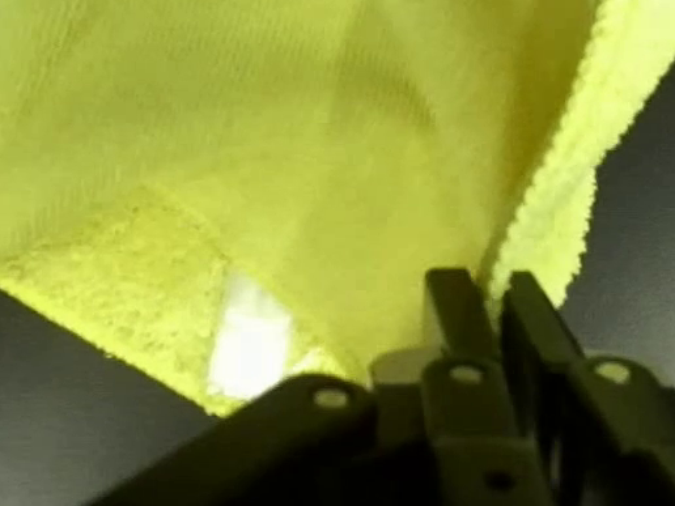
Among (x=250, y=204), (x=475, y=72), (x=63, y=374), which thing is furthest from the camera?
(x=63, y=374)

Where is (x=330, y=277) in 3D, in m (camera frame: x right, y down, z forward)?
(-0.002, 0.006, 0.221)

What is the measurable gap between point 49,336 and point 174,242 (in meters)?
0.05

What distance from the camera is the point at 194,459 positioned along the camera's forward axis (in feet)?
0.36

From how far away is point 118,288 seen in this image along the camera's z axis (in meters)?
0.23

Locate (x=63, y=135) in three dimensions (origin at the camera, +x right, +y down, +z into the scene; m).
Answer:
(-0.063, -0.027, 0.216)

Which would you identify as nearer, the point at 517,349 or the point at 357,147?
the point at 517,349

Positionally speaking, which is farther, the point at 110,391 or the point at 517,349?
the point at 110,391

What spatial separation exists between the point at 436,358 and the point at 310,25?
106mm

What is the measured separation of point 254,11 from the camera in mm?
214

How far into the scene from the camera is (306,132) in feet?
0.72

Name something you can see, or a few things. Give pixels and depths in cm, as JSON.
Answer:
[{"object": "white tag", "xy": [251, 337], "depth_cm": 23.5}, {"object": "towel", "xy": [251, 25], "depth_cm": 21.4}]

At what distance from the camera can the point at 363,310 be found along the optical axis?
0.22m

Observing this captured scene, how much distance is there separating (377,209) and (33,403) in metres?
0.11

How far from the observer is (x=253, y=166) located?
223mm

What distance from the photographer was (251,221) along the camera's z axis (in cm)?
22.5

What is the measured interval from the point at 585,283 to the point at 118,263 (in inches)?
4.57

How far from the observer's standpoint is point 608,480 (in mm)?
118
